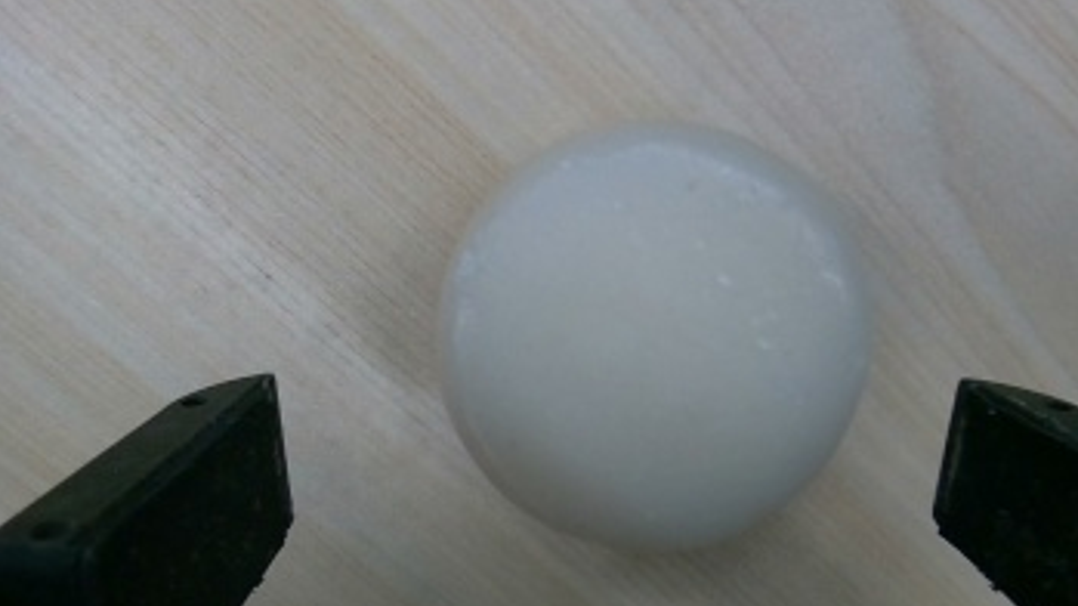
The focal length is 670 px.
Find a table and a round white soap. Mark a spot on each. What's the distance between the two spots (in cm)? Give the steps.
Table: at (131, 171), depth ≈ 12.8 cm
Round white soap: at (656, 335), depth ≈ 9.4 cm
Difference in the image plane ≈ 10.0 cm
Depth difference = 12.8 − 9.4 = 3.4 cm
Total distance = √(difference in the image plane² + depth difference²) = √(10.0² + 3.4²) = 10.6 cm
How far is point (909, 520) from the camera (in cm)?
13.9
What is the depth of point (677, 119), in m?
0.124
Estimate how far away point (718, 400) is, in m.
0.096
